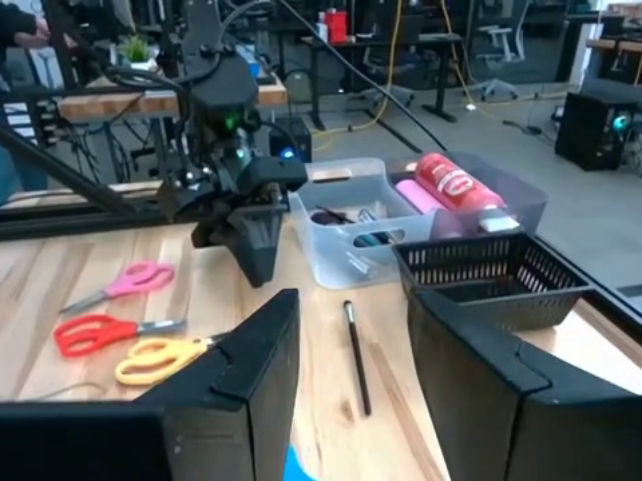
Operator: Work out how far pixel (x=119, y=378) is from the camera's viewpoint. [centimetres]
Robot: 36.3 cm.
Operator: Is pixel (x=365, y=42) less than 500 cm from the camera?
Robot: Yes.
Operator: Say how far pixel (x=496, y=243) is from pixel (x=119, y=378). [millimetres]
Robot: 394 mm.
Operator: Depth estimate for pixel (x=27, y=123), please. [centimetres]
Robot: 155.8 cm.
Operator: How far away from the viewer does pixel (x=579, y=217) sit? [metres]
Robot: 2.586 m.
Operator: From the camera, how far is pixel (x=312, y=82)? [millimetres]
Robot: 4595 mm.
